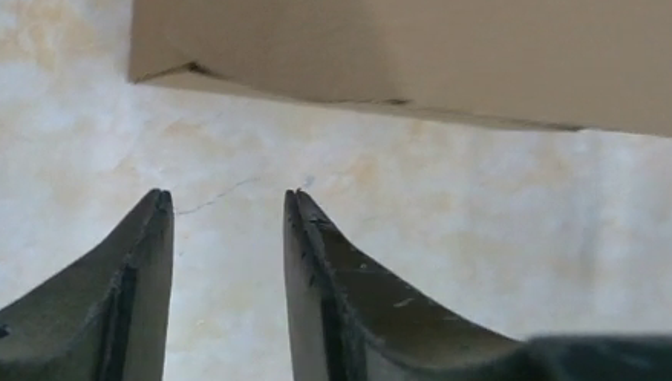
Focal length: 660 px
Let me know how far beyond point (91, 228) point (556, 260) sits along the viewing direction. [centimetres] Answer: roughly 20.3 cm
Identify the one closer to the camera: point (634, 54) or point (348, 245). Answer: point (348, 245)
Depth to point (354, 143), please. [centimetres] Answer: roughly 38.3 cm
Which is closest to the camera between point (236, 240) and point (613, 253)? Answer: point (236, 240)
